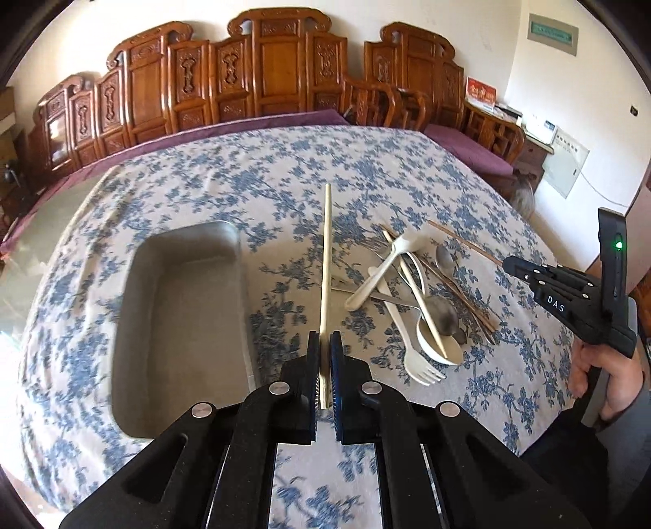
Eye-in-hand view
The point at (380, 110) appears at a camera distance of 79.7 centimetres.
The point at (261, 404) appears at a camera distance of 7.1 centimetres.
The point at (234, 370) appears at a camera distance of 20.4 centimetres.
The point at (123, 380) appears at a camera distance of 14.4 centimetres.
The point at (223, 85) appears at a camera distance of 89.3 centimetres.
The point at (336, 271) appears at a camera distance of 28.4 centimetres.
